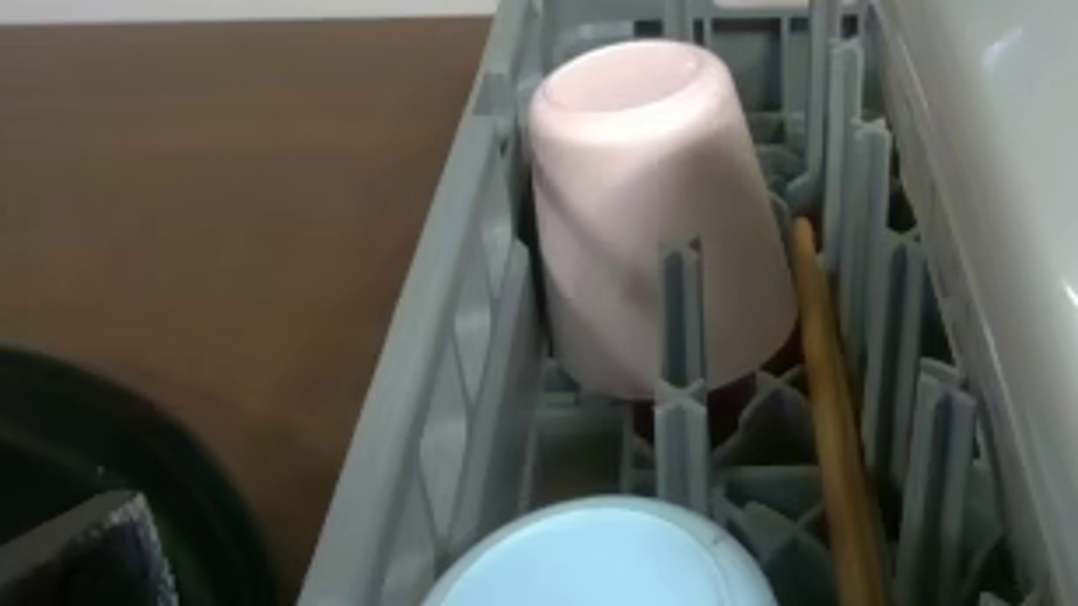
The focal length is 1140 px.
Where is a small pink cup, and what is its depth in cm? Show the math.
Location: (638, 141)
Edge pixels: (541, 238), (764, 195)
Size in pixels = sqrt((764 - 541)^2 + (238 - 195)^2) = 227 px
Physical size ≈ 6.4 cm
Distance from the camera = focal length * physical size / size in pixels = 1140 * 6.4 / 227 = 32.1 cm
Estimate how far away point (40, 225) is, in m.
0.456
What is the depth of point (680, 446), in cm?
22.4
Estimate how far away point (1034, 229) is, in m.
0.124
